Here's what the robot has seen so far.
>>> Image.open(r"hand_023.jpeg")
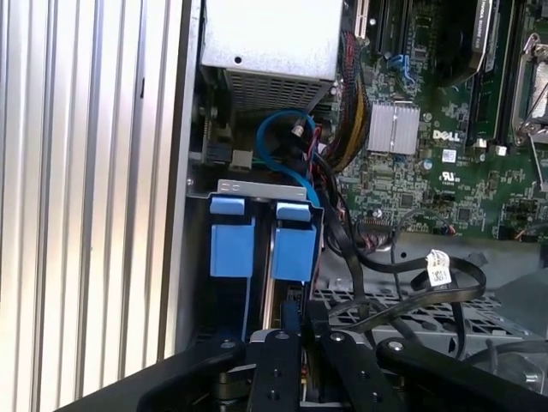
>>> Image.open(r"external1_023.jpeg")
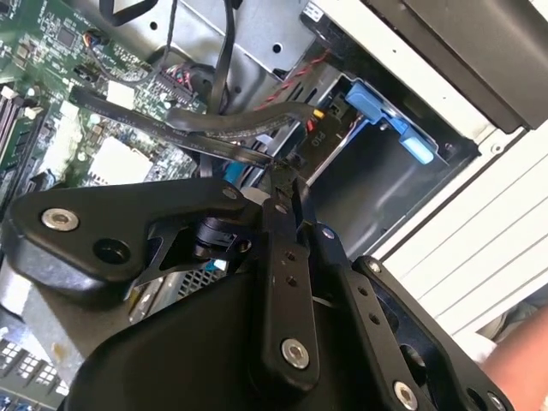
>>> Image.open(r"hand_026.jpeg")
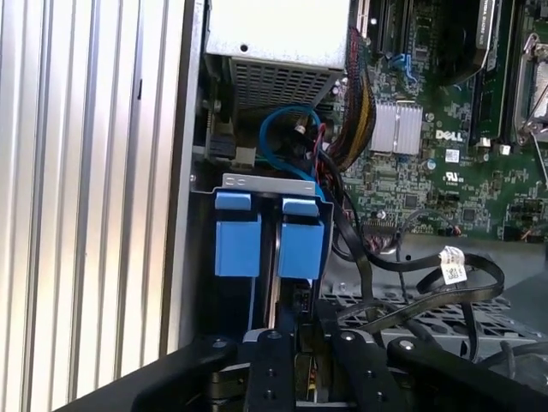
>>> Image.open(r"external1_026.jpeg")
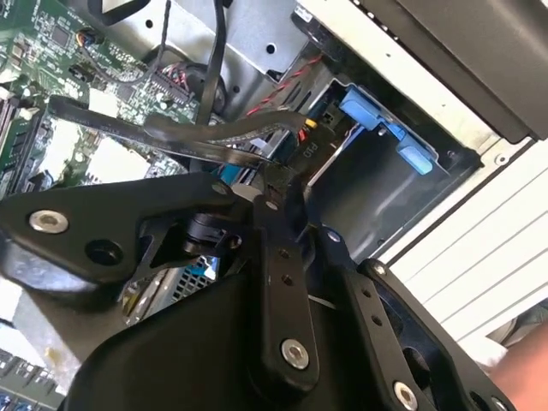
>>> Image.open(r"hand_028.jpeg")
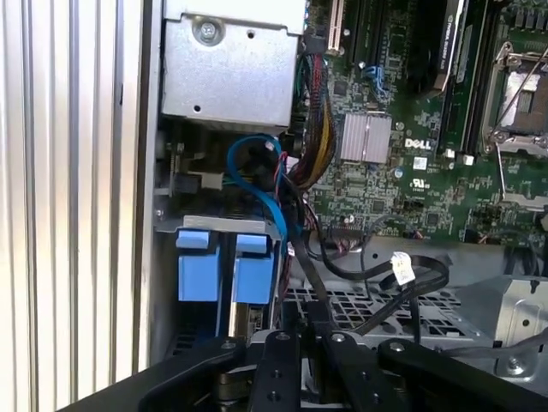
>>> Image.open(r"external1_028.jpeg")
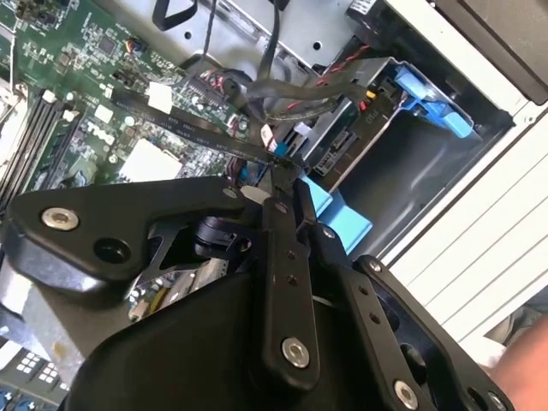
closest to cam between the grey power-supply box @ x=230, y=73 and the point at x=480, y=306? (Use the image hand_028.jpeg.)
grey power-supply box @ x=230, y=73

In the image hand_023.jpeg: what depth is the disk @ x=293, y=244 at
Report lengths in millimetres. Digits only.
171

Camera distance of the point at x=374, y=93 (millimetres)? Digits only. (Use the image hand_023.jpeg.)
301

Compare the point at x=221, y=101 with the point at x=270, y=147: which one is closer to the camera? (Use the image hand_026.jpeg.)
point at x=221, y=101

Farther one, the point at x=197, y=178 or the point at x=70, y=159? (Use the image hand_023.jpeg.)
point at x=70, y=159

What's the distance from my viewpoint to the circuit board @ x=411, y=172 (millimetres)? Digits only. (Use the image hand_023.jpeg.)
310

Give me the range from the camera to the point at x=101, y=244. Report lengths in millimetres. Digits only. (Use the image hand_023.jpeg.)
318

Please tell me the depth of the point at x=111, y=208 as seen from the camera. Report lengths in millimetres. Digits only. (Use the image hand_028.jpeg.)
331

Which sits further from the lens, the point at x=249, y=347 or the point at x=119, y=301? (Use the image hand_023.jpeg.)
point at x=119, y=301

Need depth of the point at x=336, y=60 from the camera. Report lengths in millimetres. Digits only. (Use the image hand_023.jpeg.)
157

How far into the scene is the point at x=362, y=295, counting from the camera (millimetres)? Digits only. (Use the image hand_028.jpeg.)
339

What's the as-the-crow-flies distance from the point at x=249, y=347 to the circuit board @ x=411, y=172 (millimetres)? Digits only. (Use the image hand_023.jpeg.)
252

